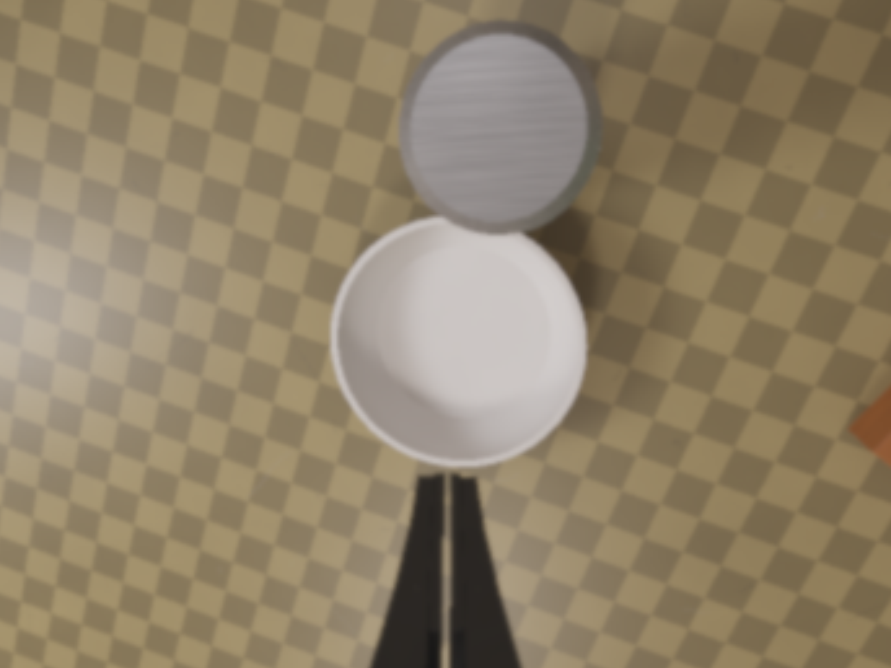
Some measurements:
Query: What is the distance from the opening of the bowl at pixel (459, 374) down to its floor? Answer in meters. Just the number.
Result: 0.024
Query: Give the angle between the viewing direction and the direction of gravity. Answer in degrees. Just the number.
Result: 16
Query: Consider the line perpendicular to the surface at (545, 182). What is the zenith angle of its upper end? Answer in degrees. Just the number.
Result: 1
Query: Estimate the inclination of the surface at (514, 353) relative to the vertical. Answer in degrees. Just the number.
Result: 90
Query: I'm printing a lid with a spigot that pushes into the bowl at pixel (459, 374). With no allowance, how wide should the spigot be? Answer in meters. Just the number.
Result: 0.105
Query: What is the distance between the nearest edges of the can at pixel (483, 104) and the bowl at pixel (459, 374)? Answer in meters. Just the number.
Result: 0.006
